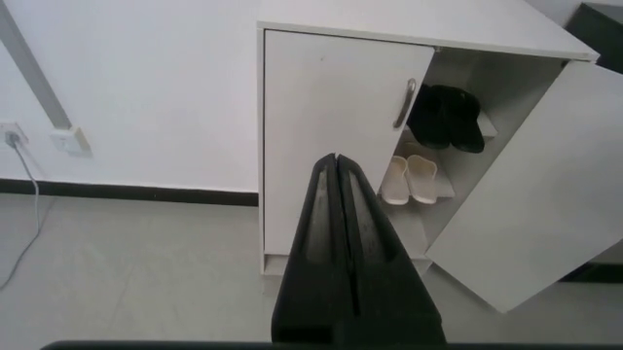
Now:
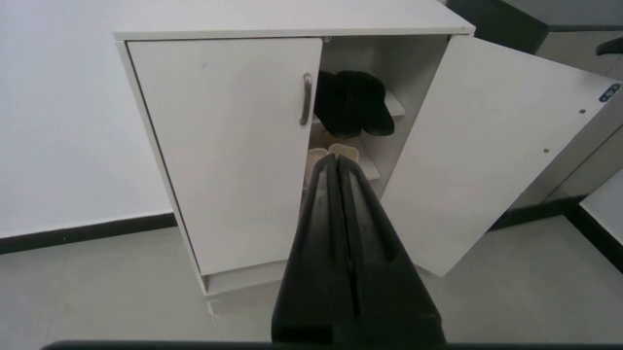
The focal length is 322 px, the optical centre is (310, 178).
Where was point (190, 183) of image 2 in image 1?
[280, 165]
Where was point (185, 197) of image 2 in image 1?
[270, 181]
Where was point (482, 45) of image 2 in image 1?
[604, 73]
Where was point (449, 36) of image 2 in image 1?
[566, 61]
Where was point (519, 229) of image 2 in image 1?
[601, 286]
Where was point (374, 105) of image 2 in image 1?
[465, 122]
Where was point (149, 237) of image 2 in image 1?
[221, 211]
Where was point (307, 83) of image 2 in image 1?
[409, 88]
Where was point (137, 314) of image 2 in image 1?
[201, 277]
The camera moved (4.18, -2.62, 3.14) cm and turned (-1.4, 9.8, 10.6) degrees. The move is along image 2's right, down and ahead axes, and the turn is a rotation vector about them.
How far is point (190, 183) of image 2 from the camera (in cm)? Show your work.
In image 1: (280, 165)
Lens distortion: small
With the camera's turn undone = (280, 165) rotated by (1.4, -9.8, -10.6) degrees = (221, 168)
Parallax in x = 221 - 190 = 31 px
Pixels from centre = 221 - 310 = -89 px
Depth = (focal length · move right - pixels from centre · move ahead) / parallax = (322 · 4.18 - (-89) · 3.14) / 31 = (1345.96 - (-279.46)) / 31 = 1625.42 / 31 = 52.4 cm
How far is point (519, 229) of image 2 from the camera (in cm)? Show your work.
In image 1: (601, 286)
Lens distortion: small
With the camera's turn undone = (601, 286) rotated by (1.4, -9.8, -10.6) degrees = (524, 221)
Parallax in y = 221 - 229 = -8 px, too small to triangulate
Depth ≈ 115.9 cm
